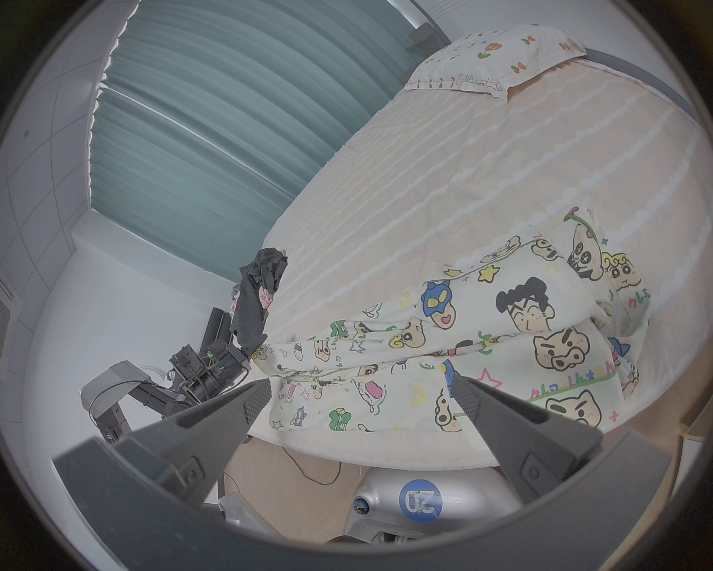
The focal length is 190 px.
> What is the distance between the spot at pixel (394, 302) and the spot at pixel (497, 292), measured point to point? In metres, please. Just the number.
0.145
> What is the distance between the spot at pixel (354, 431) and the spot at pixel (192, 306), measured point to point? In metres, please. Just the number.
2.721
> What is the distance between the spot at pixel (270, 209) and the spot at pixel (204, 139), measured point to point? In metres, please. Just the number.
0.885
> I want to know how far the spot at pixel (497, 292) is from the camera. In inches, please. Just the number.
5.9
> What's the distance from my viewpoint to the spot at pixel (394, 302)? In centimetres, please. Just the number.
27.4
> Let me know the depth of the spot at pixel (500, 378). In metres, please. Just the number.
0.133
